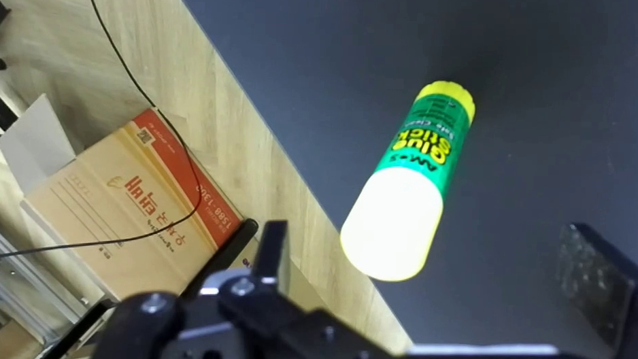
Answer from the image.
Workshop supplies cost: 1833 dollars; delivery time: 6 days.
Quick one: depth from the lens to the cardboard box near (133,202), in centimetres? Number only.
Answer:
121.3
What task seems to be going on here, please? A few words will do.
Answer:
Picking up a glue stick
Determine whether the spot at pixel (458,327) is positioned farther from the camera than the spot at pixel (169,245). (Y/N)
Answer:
N.
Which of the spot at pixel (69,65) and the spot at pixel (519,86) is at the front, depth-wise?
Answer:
spot at pixel (519,86)
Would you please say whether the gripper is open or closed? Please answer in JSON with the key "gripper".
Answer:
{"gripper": "open"}
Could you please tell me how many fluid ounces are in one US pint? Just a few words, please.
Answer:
16 fluid ounces
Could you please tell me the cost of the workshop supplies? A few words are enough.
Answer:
1833 dollars
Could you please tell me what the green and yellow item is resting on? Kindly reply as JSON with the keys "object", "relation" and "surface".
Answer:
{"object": "glue stick", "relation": "on", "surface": "dark flat surface"}
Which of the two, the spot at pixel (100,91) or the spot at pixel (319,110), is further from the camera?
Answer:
spot at pixel (100,91)
